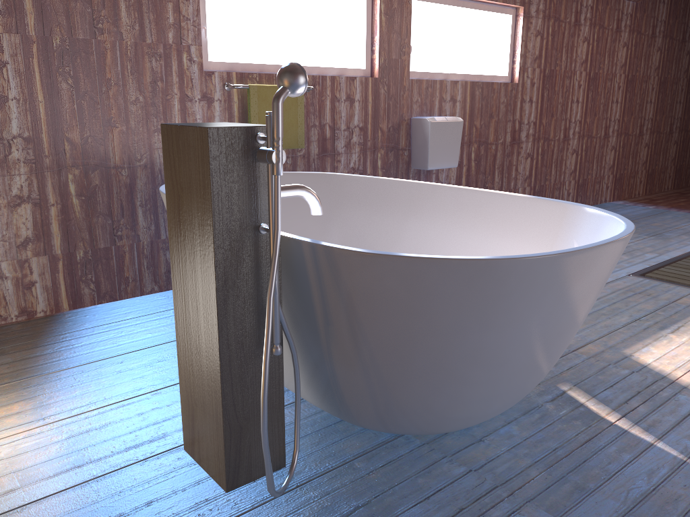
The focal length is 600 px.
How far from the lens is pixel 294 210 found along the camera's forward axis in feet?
10.1

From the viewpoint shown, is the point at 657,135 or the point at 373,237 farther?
the point at 657,135

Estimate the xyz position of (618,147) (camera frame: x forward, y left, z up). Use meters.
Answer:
(6.18, -2.83, 1.15)

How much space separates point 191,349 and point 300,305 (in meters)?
0.33

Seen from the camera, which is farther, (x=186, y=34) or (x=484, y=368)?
(x=186, y=34)

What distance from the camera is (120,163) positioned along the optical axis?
3.00 m

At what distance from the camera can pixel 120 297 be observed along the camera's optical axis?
123 inches

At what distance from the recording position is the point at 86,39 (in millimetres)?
2784

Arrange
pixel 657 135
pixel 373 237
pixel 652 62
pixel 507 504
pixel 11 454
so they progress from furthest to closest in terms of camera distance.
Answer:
1. pixel 657 135
2. pixel 652 62
3. pixel 373 237
4. pixel 11 454
5. pixel 507 504

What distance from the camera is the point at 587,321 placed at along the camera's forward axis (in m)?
2.85

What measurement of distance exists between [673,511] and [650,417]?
0.50 metres

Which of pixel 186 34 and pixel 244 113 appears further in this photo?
pixel 244 113

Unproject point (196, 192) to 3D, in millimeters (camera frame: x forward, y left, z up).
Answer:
(1444, 359, 160)

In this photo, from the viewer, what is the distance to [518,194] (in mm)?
2386

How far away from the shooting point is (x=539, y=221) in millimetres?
2297

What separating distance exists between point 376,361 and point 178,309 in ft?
1.85

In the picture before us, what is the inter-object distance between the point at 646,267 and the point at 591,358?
1.67 m

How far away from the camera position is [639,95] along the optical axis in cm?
624

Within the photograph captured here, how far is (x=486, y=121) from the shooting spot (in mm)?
4734

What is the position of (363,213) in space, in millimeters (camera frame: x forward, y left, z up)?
(2953, -92, 221)

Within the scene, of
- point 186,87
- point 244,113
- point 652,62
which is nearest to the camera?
point 186,87

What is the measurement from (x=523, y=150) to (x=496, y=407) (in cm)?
376

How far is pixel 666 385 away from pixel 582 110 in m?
4.00
